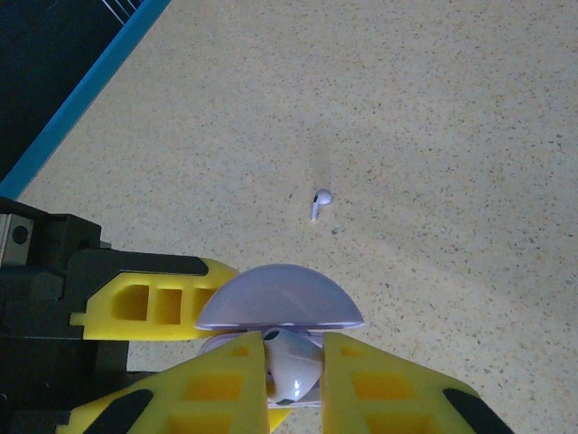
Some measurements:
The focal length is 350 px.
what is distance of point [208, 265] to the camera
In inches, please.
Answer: Its depth is about 4.4 inches.
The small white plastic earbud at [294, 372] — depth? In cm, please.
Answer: Close to 7.9 centimetres.
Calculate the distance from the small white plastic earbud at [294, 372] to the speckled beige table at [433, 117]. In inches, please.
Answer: About 13.8 inches, straight-line.
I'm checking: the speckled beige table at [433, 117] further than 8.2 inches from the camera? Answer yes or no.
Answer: yes
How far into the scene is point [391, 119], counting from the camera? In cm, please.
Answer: I'd say 37.8 centimetres.
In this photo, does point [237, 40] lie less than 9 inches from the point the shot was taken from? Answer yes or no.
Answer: no
